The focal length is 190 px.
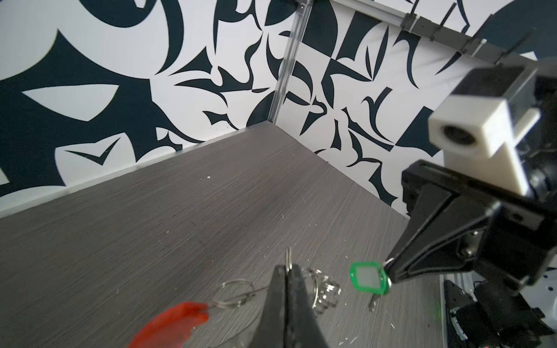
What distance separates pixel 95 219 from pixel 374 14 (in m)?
0.798

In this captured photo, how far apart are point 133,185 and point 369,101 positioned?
0.696 metres

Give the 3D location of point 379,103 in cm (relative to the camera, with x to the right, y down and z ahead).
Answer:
(30.8, -19.1, 63.8)

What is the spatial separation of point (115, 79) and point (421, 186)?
514 millimetres

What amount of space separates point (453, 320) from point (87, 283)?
26.63 inches

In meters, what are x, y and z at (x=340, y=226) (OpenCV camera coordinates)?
(0.148, 0.151, 0.526)

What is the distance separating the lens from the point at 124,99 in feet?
1.289

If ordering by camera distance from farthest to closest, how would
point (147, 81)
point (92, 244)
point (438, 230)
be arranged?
point (147, 81)
point (92, 244)
point (438, 230)

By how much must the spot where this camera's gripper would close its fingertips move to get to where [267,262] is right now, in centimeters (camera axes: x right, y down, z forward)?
(-3.5, 13.0, 29.8)

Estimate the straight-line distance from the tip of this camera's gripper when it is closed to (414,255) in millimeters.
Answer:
109

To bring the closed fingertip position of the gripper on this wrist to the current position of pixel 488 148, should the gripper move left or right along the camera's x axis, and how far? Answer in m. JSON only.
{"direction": "right", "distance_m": 0.120}

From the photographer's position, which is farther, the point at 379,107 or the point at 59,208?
the point at 379,107

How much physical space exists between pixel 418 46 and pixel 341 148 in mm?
364

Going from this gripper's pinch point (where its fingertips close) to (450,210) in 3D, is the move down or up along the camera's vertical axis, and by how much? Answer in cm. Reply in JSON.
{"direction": "up", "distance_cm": 1.9}

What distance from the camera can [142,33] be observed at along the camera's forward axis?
0.362 metres

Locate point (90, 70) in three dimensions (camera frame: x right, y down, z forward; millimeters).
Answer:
(-335, -154, 333)

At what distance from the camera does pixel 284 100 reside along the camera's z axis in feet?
2.733

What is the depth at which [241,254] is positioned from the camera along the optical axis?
38.7 cm

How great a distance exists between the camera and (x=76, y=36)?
0.984 feet

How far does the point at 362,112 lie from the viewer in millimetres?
677

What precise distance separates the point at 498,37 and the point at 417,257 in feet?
2.004

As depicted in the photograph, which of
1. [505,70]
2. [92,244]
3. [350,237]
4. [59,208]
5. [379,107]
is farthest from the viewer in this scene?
[379,107]

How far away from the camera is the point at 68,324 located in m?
0.252

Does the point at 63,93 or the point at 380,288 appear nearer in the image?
the point at 380,288

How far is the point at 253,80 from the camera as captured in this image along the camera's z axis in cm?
67.1

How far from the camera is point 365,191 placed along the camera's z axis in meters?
0.685
